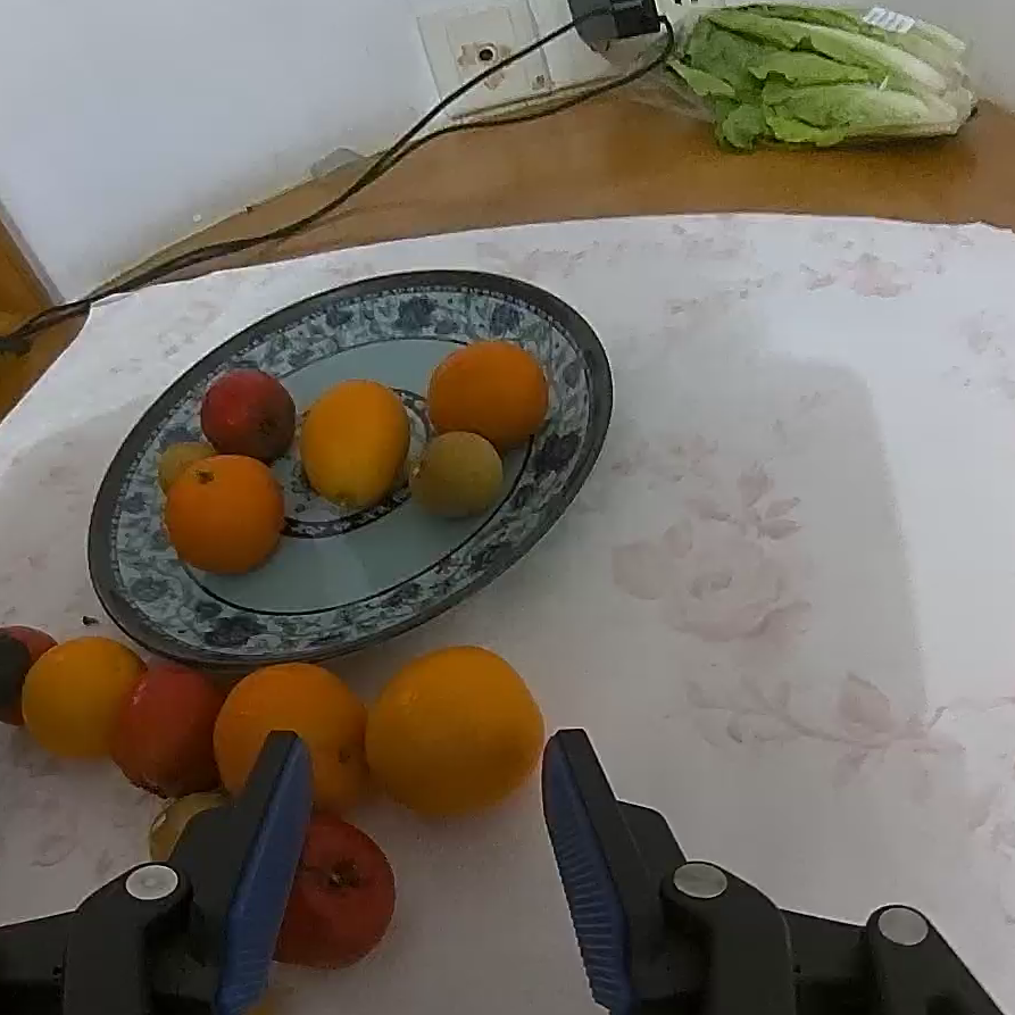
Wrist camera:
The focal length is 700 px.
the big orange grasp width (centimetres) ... 4
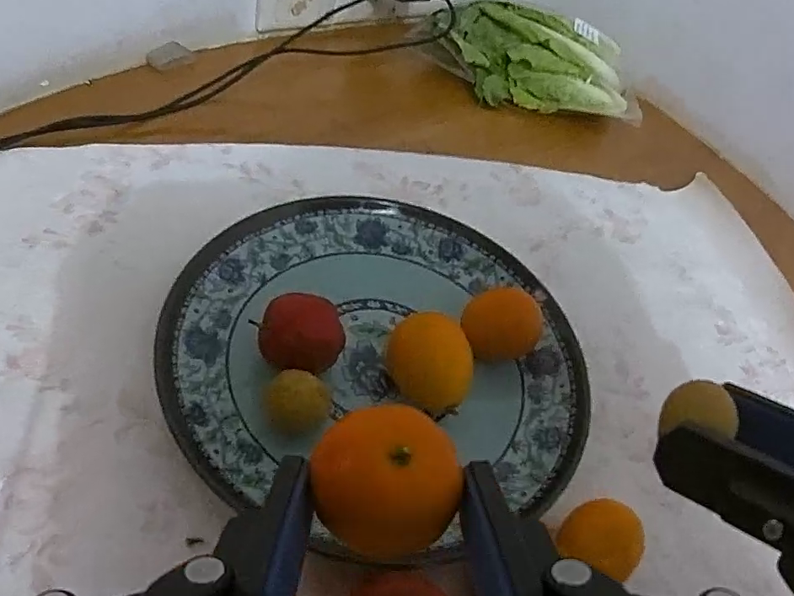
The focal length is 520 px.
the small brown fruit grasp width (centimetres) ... 2
